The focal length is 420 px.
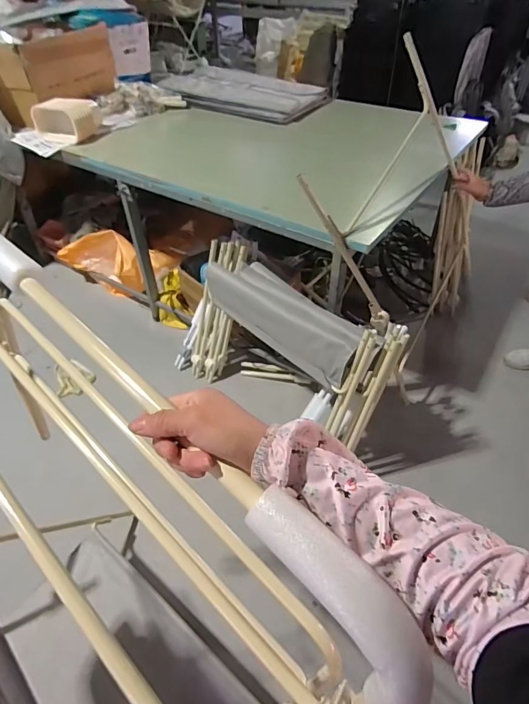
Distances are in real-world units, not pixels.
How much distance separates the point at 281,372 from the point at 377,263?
758 millimetres

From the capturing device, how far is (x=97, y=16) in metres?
1.85

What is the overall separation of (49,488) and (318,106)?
6.164 ft

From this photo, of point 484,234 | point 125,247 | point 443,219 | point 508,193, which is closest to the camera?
point 508,193

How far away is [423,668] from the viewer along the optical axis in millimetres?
250

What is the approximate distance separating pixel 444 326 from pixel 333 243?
1.05 m

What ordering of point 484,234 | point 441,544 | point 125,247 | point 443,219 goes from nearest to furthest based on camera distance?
point 441,544, point 443,219, point 125,247, point 484,234

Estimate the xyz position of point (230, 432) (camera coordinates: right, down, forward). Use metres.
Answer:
(-0.024, 0.059, 0.301)

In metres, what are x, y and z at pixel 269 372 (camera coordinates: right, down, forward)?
(0.022, 0.089, 1.776)

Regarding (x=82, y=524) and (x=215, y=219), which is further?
(x=215, y=219)

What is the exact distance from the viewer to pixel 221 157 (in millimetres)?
2010

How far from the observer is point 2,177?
70.21 inches

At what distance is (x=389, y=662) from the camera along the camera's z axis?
0.24 metres

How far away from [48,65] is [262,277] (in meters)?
1.21

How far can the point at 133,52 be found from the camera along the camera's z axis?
200.5cm

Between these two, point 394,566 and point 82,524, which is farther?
point 82,524

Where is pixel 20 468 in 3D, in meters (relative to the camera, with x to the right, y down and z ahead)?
(-0.826, 0.395, 1.407)

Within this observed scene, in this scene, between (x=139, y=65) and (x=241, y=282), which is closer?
(x=241, y=282)

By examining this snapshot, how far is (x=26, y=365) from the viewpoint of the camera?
0.68 meters

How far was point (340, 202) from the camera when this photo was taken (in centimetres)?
190.0

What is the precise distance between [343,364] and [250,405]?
1.972ft

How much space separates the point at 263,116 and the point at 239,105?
0.12m

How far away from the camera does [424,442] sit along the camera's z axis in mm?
1587
